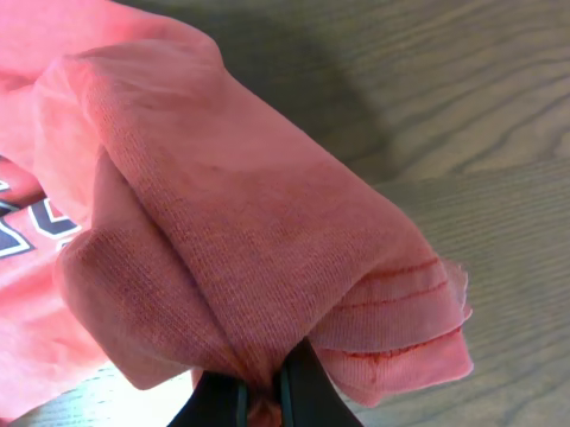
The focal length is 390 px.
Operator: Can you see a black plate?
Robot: No.
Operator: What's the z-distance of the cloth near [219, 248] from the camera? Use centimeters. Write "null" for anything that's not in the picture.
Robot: 8.7 centimetres.
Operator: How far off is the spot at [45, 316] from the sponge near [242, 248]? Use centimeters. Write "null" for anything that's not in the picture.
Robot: null
